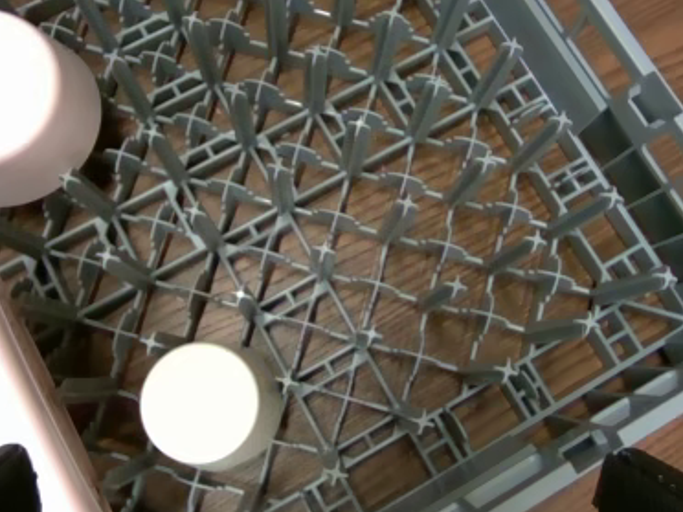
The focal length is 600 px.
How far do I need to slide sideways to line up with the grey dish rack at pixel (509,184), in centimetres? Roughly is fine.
13 centimetres to the right
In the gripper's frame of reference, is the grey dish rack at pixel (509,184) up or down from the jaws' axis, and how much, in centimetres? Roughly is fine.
5 centimetres down
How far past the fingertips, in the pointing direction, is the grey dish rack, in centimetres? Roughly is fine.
33 centimetres
